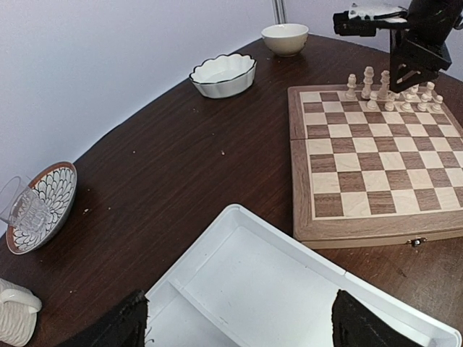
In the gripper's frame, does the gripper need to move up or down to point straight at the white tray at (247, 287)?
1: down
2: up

1

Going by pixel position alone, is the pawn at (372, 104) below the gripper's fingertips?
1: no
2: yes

1

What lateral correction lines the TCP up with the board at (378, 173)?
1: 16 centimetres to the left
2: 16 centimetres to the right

2

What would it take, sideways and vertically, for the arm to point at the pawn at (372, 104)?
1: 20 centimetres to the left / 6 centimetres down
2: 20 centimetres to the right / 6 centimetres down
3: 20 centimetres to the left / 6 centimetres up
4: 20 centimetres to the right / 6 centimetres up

4

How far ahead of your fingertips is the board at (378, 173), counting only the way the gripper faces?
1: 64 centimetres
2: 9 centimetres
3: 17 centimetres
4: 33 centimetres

3

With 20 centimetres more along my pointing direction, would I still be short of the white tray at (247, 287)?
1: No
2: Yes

1

